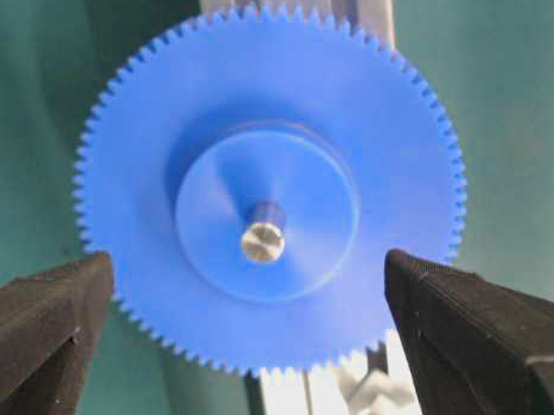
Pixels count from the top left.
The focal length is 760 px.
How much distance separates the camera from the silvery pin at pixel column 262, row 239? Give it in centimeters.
19.4 centimeters
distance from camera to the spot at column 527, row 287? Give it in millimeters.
297 millimeters
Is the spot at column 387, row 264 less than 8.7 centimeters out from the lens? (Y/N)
N
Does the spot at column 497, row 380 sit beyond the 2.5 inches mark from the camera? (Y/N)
Y
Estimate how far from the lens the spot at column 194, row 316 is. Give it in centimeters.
22.1 centimeters
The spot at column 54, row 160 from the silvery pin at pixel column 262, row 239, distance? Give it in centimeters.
12.5 centimeters
